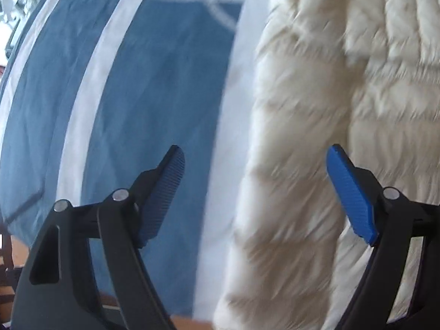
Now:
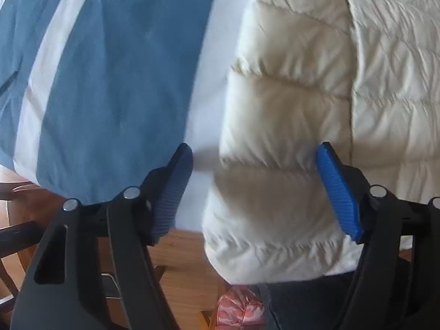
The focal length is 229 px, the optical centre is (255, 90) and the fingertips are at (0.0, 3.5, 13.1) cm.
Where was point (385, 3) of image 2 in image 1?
[389, 137]
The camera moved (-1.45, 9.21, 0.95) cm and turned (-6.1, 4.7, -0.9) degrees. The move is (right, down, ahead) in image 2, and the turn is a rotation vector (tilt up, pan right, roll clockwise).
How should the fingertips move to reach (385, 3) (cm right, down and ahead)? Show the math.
In image 1: (389, 137)
Lens distortion: too large to triangulate
Depth by eye ≈ 15.6 cm
Right of the camera ≈ 10.6 cm
Down from the camera ≈ -7.1 cm
Offset = (right, down, depth) − fingertips = (10.6, -7.1, 15.6) − (0.0, 3.5, 13.1) = (10.6, -10.6, 2.5) cm
Between the fingers? no
